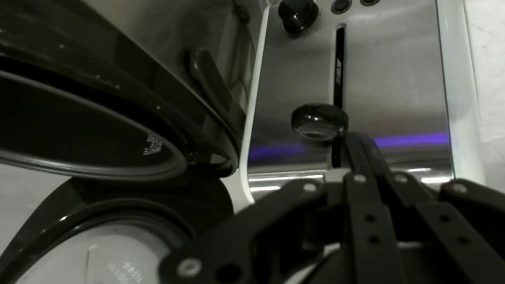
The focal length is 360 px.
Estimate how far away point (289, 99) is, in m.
0.253
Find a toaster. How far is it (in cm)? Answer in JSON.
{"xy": [397, 69], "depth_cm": 22.1}
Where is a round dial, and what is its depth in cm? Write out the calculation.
Pixel: (298, 11)
Endpoints: (282, 21), (314, 1)
Size in the image = sqrt((314 - 282)^2 + (21 - 1)^2) = 38 px
Physical size: about 2.7 cm
Depth = focal length * physical size / size in the image = 360 * 2.7 / 38 = 25.6 cm
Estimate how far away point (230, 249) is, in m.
0.091
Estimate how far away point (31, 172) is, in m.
0.654
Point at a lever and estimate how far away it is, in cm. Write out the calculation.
Pixel: (320, 121)
Endpoints: (291, 121), (347, 124)
Size in the image = sqrt((347 - 291)^2 + (124 - 121)^2) = 56 px
Physical size: about 3.2 cm
Depth = focal length * physical size / size in the image = 360 * 3.2 / 56 = 20.6 cm
